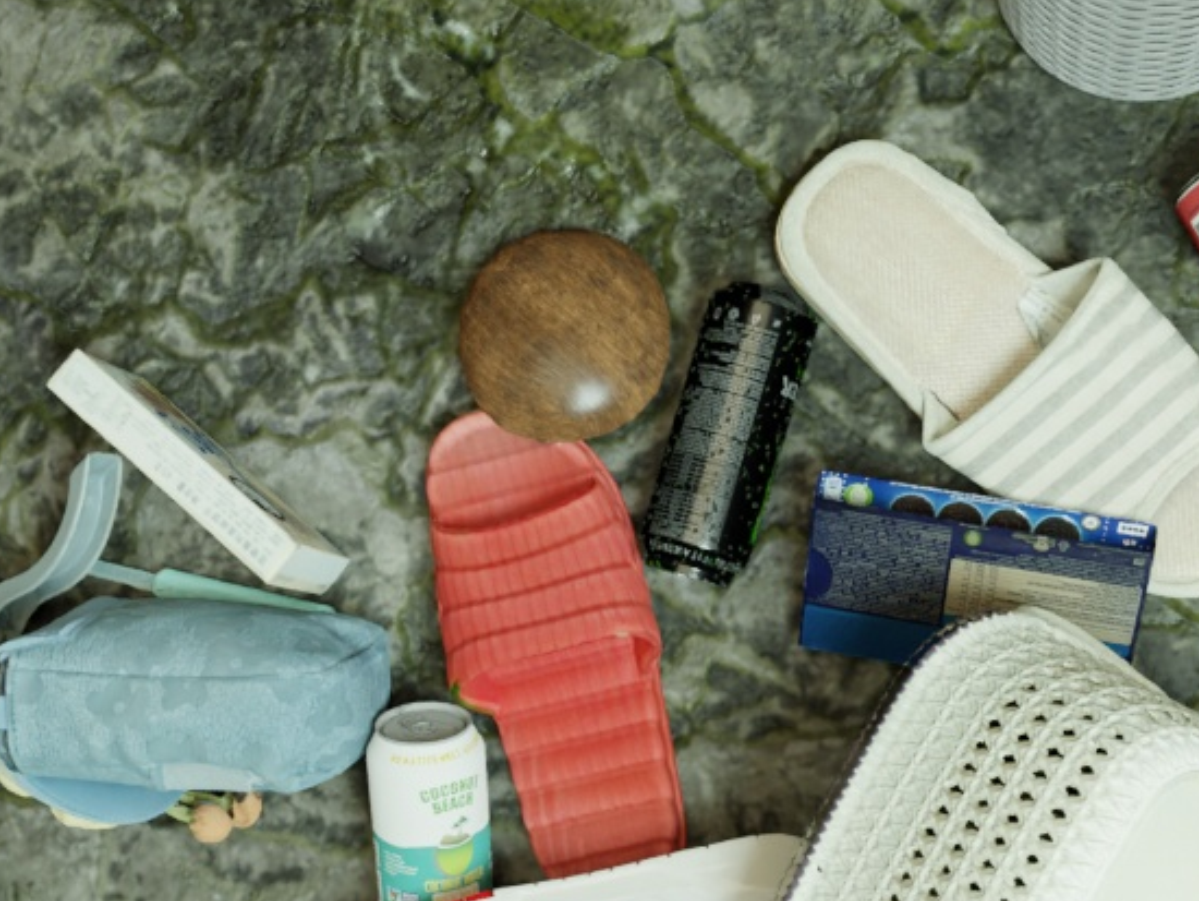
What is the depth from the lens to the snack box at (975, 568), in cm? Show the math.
Edge pixels: (806, 558), (1141, 610)
Physical size across the line of sight ≈ 15.2 cm
Size in pixels = √((1141 − 806)² + (610 − 558)²) = 339 px
Focal length ≈ 2000 px
Distance from the camera = focal length × physical size / size in pixels = 2000 × 15.2 / 339 = 89.7 cm
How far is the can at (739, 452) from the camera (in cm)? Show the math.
Edge pixels: (772, 288), (685, 572)
Physical size across the line of sight ≈ 13.8 cm
Size in pixels = √((772 − 685)² + (572 − 288)²) = 297 px
Distance from the camera = focal length × physical size / size in pixels = 2000 × 13.8 / 297 = 92.9 cm
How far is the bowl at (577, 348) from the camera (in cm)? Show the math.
Edge pixels: (560, 229), (560, 443)
Physical size across the line of sight ≈ 10.1 cm
Size in pixels = 443 − 229 = 214 px
Distance from the camera = focal length × physical size / size in pixels = 2000 × 10.1 / 214 = 94.4 cm
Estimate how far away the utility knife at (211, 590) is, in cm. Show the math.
Edge pixels: (87, 574), (331, 605)
Physical size across the line of sight ≈ 12.3 cm
Size in pixels = √((331 − 87)² + (605 − 574)²) = 246 px
Distance from the camera = focal length × physical size / size in pixels = 2000 × 12.3 / 246 = 100.0 cm
